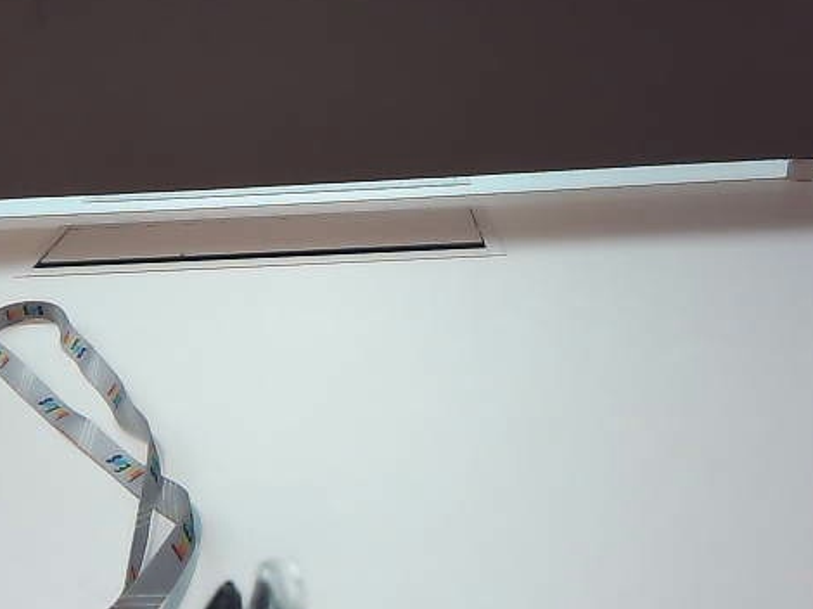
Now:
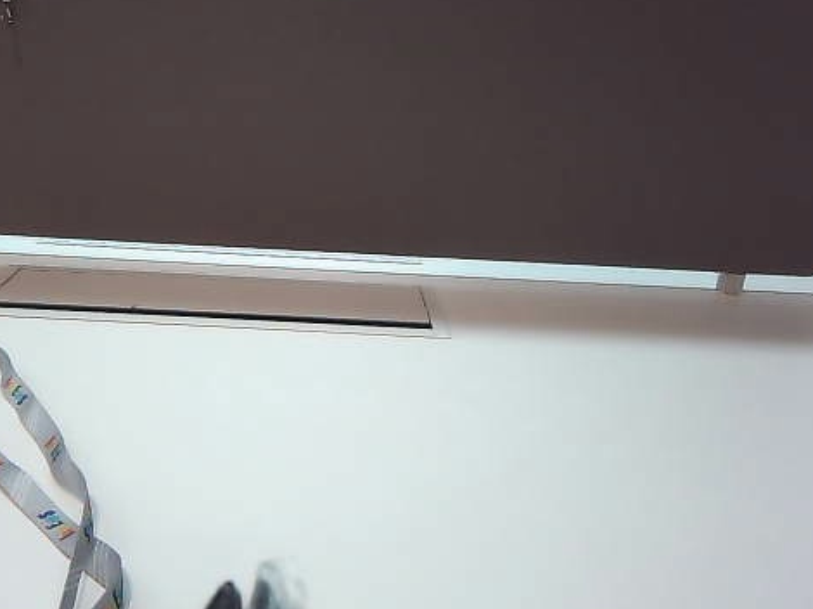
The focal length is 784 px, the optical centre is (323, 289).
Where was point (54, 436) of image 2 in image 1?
[115, 385]
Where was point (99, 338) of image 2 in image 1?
[151, 287]
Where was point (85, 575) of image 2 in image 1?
[156, 512]
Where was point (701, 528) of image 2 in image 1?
[785, 420]
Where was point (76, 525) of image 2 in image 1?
[143, 465]
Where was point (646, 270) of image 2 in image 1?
[710, 165]
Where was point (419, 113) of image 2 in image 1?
[454, 23]
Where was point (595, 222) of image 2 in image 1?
[652, 119]
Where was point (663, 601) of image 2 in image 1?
[749, 496]
